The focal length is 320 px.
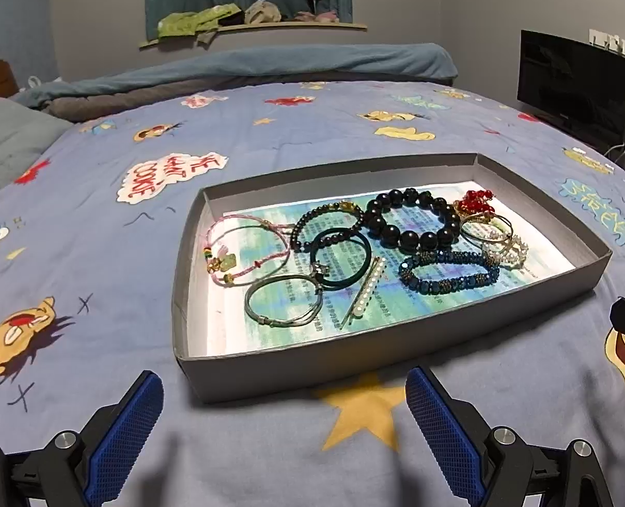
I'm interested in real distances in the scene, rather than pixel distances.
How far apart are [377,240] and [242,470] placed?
0.182m

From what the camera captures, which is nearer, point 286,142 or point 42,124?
point 286,142

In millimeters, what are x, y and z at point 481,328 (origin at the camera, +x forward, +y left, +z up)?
(150, -91, -37)

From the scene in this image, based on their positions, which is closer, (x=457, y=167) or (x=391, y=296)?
(x=391, y=296)

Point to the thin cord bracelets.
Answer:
(283, 306)

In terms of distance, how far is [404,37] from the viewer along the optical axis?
6.620 ft

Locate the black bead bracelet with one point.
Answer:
(412, 223)

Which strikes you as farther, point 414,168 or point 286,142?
point 286,142

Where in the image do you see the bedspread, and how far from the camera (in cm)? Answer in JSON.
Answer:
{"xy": [79, 233], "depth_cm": 27.5}

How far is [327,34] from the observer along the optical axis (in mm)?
1936

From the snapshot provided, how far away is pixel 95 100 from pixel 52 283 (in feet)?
3.426

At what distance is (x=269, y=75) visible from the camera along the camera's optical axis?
3.405ft

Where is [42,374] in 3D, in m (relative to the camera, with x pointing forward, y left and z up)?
(0.130, 0.163, -0.069)

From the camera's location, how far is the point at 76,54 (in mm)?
1459

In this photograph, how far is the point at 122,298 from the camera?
0.196 m

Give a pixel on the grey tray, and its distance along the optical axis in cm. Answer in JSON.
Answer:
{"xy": [203, 275], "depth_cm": 20.8}

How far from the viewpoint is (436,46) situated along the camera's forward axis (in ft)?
3.571

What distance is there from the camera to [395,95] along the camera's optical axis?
802 mm

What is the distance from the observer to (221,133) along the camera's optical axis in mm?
526

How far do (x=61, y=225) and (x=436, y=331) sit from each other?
0.394 m

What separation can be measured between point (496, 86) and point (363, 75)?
1174mm
